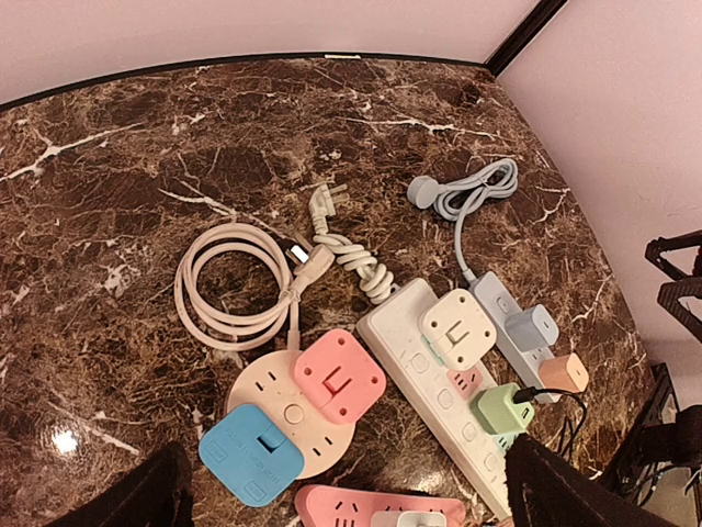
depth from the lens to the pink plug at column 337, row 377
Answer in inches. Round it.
11 in
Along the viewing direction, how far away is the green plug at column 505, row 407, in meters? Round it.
0.28 m
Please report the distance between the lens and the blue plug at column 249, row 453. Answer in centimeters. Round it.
23 cm
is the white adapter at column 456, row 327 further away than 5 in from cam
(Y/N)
Y
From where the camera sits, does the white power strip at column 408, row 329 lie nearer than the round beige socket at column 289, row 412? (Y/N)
N
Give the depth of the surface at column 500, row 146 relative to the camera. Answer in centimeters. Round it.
55 cm
